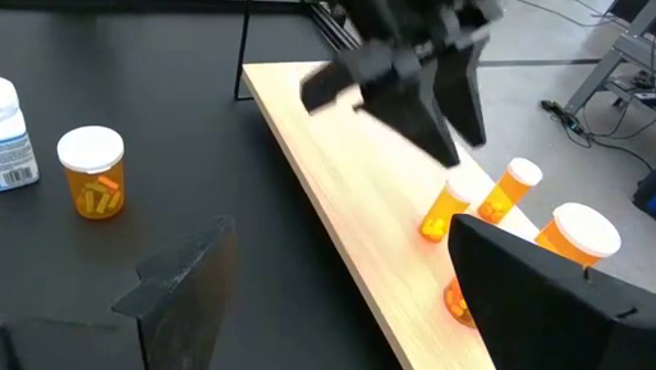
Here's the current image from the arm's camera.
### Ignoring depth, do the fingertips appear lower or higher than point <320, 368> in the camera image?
higher

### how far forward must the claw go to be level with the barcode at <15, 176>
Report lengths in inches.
8.4 inches

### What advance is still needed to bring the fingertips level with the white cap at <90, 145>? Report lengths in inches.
7.8 inches

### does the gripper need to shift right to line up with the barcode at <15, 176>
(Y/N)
N

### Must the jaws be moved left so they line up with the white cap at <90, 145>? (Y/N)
Y

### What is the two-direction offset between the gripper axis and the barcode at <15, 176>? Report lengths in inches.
left by 9.6 inches, down by 3.0 inches

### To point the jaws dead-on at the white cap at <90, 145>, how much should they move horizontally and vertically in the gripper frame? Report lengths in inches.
left by 6.7 inches, down by 1.7 inches

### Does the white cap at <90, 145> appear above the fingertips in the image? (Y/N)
Y

